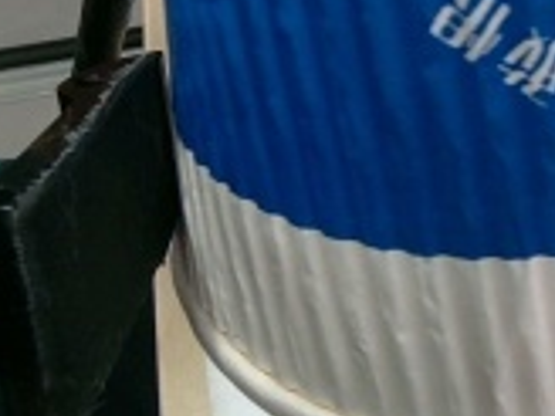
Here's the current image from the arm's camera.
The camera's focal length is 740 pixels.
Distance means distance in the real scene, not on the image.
d(pixel <65, 400>, pixel <52, 228>) - 1.8 centimeters
estimated depth of pixel <296, 86> - 6.9 centimeters
pixel <133, 76> camera depth - 9.8 centimeters
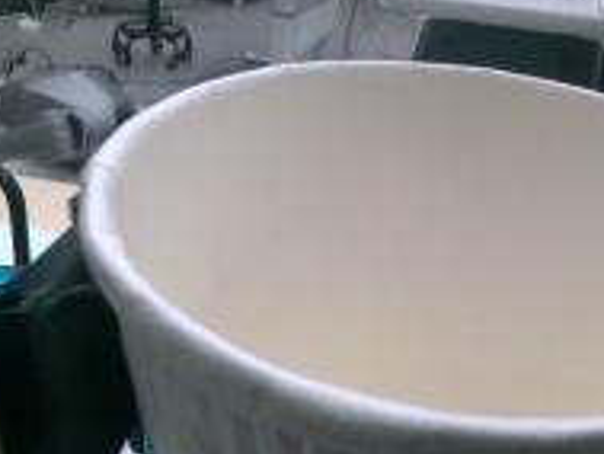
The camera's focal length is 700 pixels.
d(pixel <62, 401>, pixel <343, 23>) - 365.2 centimeters
estimated depth of pixel <142, 33> - 332.8 centimeters
pixel <445, 158> camera depth - 9.7 centimeters
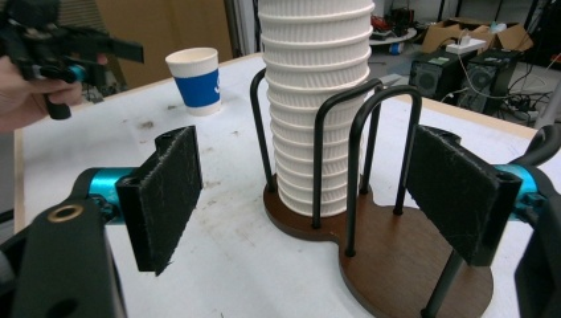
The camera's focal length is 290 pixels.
d(pixel <389, 113>, pixel <173, 272>) - 35.6 centimeters
estimated depth of pixel <291, 88> - 19.4 centimeters
pixel <533, 260> camera depth - 6.7 centimeters
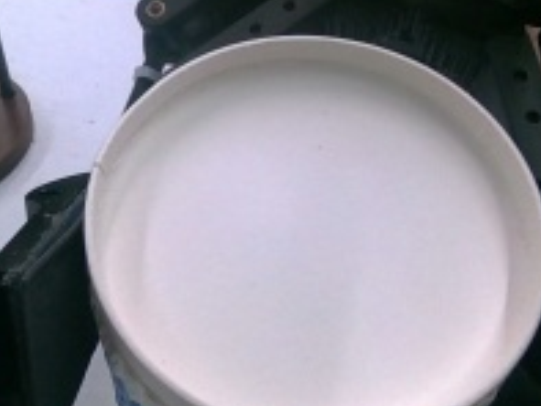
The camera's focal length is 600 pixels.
d(pixel <319, 144>, pixel <462, 34>) - 6.9 centimeters
estimated depth of pixel <262, 281> - 7.7 centimeters
pixel <204, 245> camera depth - 7.8 centimeters
